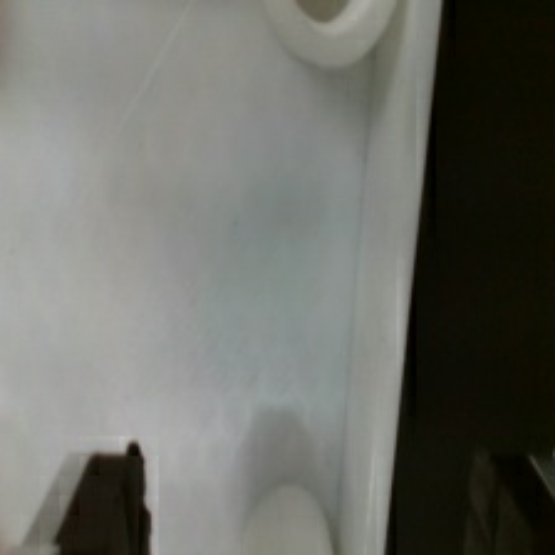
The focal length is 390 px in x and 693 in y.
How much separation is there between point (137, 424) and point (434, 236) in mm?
105

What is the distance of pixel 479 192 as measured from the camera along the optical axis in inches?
5.14

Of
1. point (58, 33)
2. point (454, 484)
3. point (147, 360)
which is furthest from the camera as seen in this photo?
point (454, 484)

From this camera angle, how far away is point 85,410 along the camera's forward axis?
127 mm

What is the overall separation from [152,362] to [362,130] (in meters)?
0.079

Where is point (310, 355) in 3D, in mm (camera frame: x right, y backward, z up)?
(10, -134, -16)

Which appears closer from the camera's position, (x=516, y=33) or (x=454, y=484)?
(x=516, y=33)

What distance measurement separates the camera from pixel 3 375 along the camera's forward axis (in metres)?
0.122

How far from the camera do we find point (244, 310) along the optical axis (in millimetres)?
128

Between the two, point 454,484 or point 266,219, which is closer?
point 266,219

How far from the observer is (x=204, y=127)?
116mm

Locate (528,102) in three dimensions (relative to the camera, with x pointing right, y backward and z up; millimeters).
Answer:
(80, -127, 31)

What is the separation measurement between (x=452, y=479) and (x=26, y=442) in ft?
0.495

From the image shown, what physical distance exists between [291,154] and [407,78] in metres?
0.036

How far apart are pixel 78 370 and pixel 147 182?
1.64 inches

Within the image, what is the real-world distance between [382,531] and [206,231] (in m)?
0.080

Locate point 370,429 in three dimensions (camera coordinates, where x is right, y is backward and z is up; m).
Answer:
(0.030, -0.130, -0.029)

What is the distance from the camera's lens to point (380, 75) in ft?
0.388

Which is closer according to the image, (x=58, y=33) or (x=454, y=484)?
(x=58, y=33)

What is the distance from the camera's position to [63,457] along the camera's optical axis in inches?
5.08

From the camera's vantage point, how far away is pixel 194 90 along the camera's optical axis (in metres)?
0.114

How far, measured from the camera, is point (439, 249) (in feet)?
0.435

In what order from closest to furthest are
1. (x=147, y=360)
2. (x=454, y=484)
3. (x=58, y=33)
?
(x=58, y=33)
(x=147, y=360)
(x=454, y=484)
